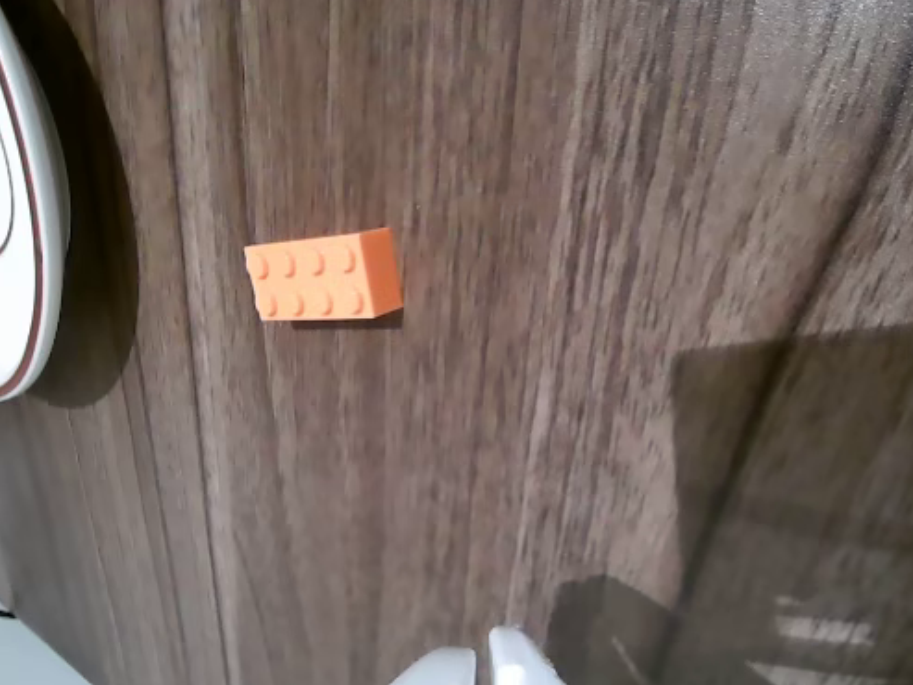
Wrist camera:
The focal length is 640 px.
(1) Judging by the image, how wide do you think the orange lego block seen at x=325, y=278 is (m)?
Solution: 0.017 m
